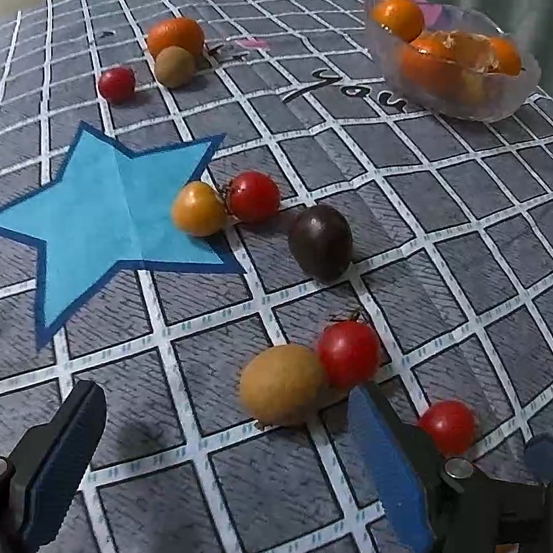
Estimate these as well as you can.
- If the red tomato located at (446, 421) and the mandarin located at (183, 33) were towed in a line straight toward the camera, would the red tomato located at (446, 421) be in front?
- Yes.
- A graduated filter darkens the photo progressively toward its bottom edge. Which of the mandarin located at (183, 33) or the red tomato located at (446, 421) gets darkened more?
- The red tomato.
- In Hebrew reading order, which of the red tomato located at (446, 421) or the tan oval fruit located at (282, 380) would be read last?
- The tan oval fruit.
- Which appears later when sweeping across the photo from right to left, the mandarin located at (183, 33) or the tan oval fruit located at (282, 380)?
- The mandarin.
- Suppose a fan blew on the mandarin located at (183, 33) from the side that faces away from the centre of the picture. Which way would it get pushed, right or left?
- Right.
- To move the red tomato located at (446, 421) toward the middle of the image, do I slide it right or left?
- Left.
